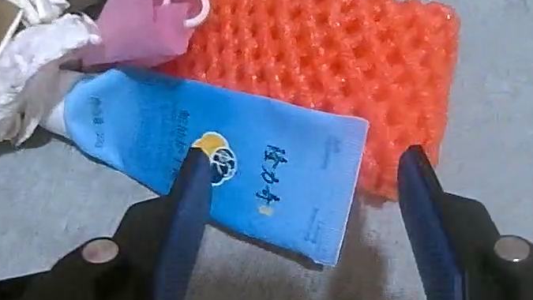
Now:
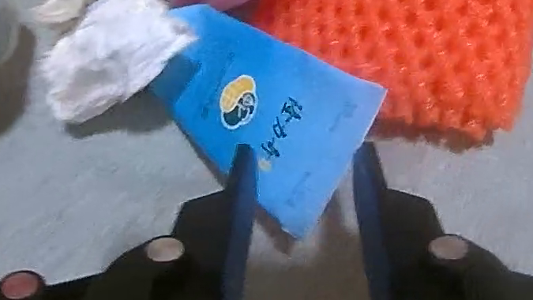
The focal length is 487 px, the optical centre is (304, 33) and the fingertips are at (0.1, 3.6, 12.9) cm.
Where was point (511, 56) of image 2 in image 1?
[424, 116]
